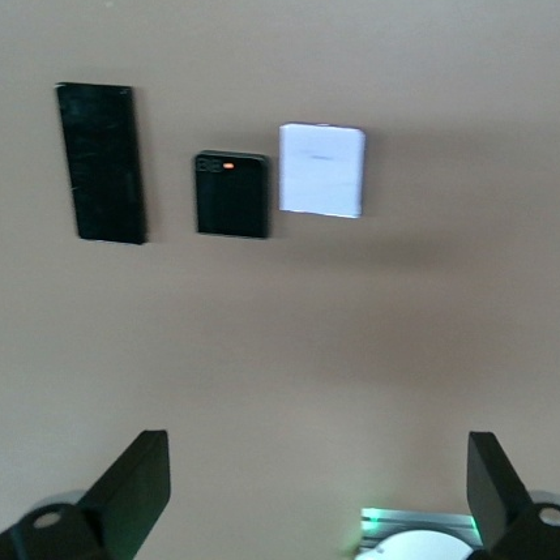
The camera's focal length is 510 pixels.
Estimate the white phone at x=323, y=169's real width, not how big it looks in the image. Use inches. I'd put it at 3.2 inches.
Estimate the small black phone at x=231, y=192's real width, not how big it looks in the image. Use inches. I'd put it at 2.9 inches.
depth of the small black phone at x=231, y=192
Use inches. Looks like 19.3 inches.
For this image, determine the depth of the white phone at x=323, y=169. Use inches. Roughly 18.7 inches.
